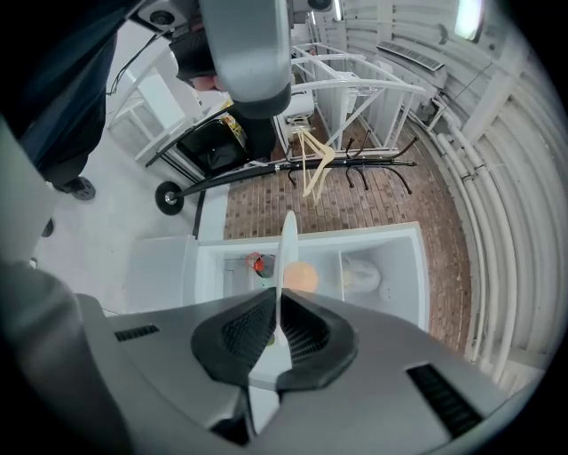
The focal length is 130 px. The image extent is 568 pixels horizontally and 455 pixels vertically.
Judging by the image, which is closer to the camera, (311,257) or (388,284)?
(388,284)

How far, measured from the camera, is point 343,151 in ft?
3.34

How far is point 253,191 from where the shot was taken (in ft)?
3.99

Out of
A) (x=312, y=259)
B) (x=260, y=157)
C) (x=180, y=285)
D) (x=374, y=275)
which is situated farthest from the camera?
(x=260, y=157)

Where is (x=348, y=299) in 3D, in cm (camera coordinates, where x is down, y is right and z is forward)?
(41.8, 35.8, 65.0)

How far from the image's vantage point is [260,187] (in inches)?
47.69

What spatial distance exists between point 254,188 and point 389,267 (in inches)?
45.89

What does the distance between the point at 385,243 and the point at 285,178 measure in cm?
96.3

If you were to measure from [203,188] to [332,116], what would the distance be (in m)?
1.20

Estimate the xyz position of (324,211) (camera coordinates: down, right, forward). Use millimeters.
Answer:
(-100, 313, 1014)

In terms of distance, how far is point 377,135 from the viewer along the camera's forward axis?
0.99 metres

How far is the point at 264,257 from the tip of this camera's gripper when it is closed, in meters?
0.47

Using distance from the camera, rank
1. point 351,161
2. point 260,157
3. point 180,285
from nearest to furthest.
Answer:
point 180,285 < point 351,161 < point 260,157

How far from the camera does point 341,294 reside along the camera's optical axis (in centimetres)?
46.6

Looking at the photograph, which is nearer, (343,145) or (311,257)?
(311,257)

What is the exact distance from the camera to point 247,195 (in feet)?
3.99

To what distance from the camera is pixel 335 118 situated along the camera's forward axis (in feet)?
2.84

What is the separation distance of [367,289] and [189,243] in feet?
2.54

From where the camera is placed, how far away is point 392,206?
894 millimetres

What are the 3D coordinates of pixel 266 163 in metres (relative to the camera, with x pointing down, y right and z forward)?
(-0.543, -0.155, 1.130)

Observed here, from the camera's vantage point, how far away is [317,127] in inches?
48.38

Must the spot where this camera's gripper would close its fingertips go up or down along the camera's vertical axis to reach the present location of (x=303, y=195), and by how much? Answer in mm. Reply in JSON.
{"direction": "up", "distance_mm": 183}

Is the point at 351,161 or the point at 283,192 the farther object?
the point at 283,192

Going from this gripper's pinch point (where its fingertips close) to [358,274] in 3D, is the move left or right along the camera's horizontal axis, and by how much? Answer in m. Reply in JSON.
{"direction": "right", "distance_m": 0.352}

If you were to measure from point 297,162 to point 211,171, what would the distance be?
2.545ft

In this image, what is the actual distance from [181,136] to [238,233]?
83.1cm

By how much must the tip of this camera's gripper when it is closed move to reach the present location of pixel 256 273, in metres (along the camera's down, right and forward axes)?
(0.162, -0.118, 0.464)
